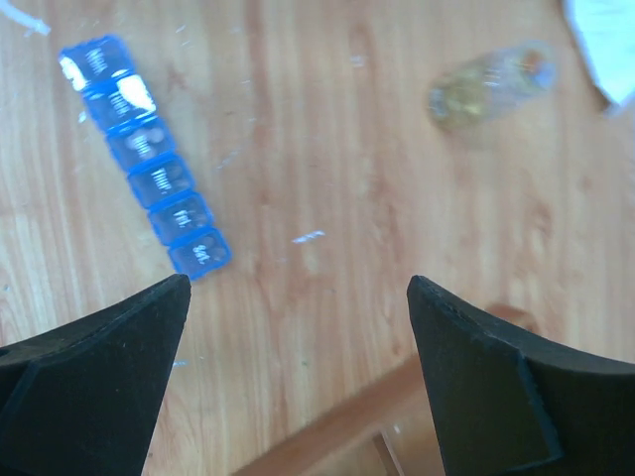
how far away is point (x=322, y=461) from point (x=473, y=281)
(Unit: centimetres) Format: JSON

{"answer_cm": 21.6}

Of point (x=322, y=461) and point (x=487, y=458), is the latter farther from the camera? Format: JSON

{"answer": false}

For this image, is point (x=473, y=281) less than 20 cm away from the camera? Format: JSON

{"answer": false}

